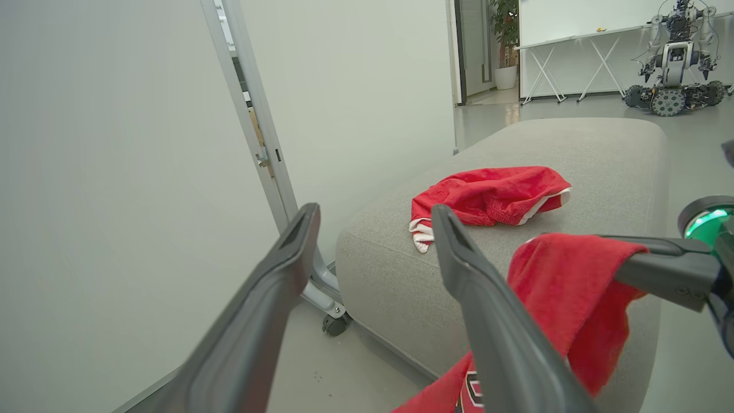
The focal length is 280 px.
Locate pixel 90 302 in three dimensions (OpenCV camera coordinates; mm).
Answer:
(-550, 208, 527)

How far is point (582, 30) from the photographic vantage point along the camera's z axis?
2.86 m

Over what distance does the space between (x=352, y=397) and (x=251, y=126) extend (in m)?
0.68

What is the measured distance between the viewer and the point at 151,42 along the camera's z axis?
54.6 cm

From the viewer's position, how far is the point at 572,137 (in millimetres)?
827

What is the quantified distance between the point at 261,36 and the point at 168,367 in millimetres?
836

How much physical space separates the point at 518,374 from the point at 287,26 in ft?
2.88

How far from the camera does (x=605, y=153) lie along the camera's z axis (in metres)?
0.68

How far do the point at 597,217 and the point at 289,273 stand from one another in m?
0.53

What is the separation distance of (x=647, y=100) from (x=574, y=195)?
271.3 centimetres

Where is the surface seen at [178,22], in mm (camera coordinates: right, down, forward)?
(-401, -371, 572)

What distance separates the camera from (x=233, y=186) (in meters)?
0.70

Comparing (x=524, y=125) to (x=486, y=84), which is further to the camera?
(x=486, y=84)

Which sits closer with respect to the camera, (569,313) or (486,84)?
(569,313)

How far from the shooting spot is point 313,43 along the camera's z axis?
31.39 inches

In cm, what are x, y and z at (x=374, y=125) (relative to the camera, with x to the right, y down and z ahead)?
(2.4, -25.8, 100.8)

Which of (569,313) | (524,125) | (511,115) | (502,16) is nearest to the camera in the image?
(569,313)

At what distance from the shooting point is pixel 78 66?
0.47 meters

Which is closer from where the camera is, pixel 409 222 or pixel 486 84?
pixel 409 222

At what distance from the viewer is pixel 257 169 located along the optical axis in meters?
0.74

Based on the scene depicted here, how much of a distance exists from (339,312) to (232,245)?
0.33 metres

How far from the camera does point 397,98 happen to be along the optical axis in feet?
3.52

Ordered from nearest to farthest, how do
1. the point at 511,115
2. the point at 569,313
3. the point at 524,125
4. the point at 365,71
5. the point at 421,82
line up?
the point at 569,313 → the point at 365,71 → the point at 524,125 → the point at 421,82 → the point at 511,115
